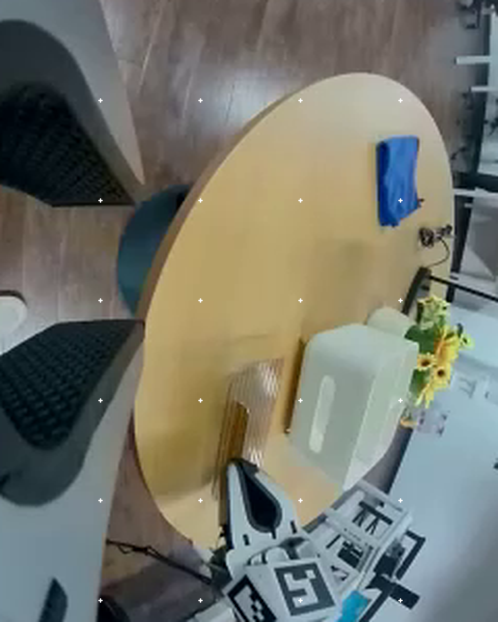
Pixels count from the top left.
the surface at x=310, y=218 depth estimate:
336mm
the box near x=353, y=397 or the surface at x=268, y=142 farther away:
the box near x=353, y=397
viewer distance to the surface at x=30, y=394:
80mm
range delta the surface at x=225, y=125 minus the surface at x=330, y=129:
658mm
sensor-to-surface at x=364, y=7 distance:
1110mm
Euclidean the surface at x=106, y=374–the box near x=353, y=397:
313mm
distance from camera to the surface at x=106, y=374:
91mm
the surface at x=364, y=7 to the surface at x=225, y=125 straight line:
1161mm
